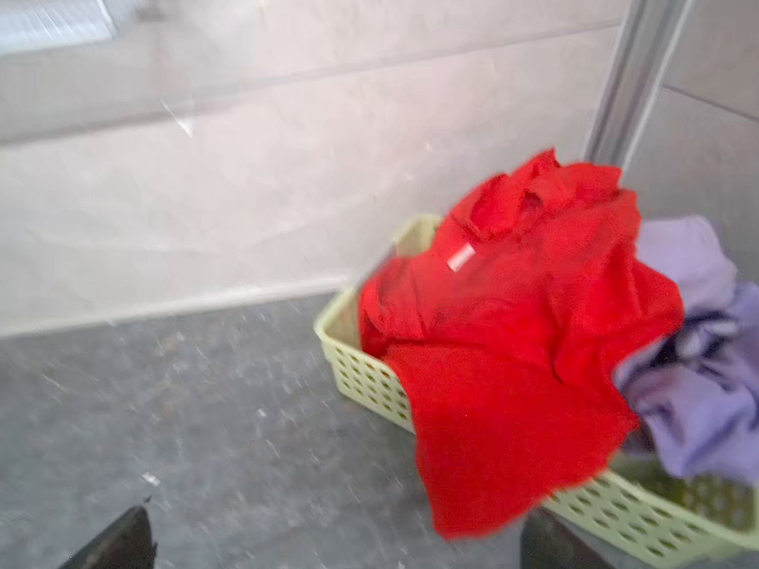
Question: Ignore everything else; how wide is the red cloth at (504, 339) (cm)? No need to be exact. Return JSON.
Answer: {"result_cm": 18}

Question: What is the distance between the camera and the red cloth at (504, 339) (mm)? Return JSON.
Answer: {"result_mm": 293}

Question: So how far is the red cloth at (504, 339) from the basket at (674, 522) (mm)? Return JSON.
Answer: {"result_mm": 136}

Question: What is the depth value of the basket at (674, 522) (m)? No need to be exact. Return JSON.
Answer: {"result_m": 0.21}

